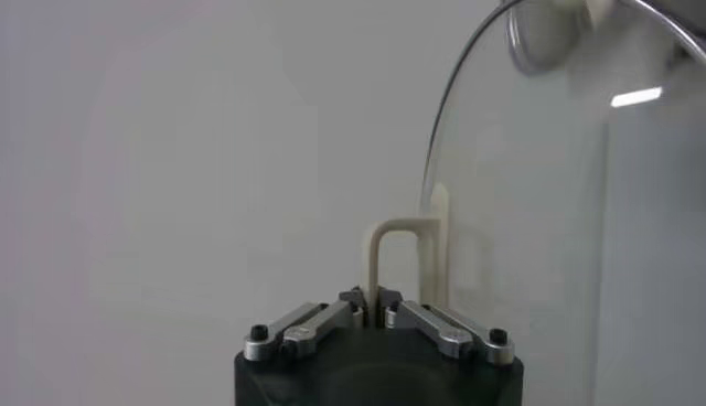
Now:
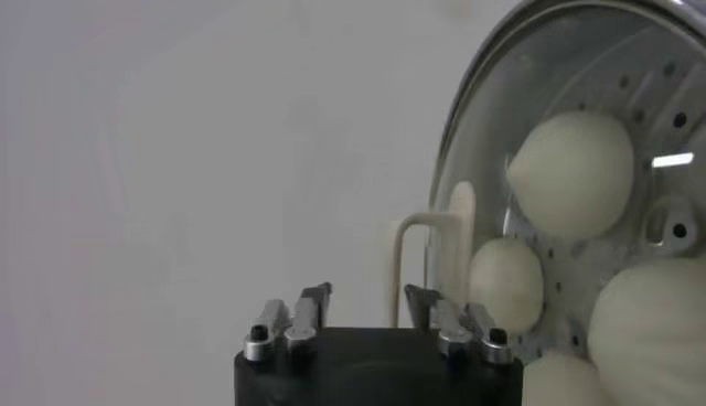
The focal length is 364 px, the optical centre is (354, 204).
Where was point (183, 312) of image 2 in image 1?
[282, 104]
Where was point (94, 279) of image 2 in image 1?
[210, 75]
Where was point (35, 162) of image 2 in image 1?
out of view
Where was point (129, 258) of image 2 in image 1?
[237, 57]
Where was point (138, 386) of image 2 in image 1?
[247, 167]
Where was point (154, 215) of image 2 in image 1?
[256, 18]
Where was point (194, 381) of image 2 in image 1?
[292, 164]
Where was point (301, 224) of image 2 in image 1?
[381, 23]
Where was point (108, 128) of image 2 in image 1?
out of view
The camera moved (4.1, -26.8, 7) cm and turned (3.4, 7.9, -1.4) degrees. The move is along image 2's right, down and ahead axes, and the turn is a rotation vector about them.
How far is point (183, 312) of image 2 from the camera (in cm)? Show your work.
Match in image 1: (282, 104)
Lens distortion: small
Corrected for the turn = (282, 104) rotated by (-3.4, -7.9, 1.4) degrees = (232, 121)
Parallax in y = 121 - 312 = -191 px
Pixels from centre = 121 - 204 = -83 px
Depth = (focal length * move down - pixels from centre * move ahead) / parallax = (364 * (-26.8) - (-83) * 7) / (-191) = (-9755.2 - (-581)) / (-191) = -9174.2 / (-191) = 48.0 cm
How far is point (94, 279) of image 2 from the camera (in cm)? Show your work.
Match in image 1: (210, 75)
Lens distortion: small
Corrected for the turn = (210, 75) rotated by (-3.4, -7.9, 1.4) degrees = (155, 87)
Parallax in y = 87 - 279 = -192 px
Pixels from centre = 87 - 204 = -117 px
Depth = (focal length * move down - pixels from centre * move ahead) / parallax = (364 * (-26.8) - (-117) * 7) / (-192) = (-9755.2 - (-819)) / (-192) = -8936.2 / (-192) = 46.5 cm
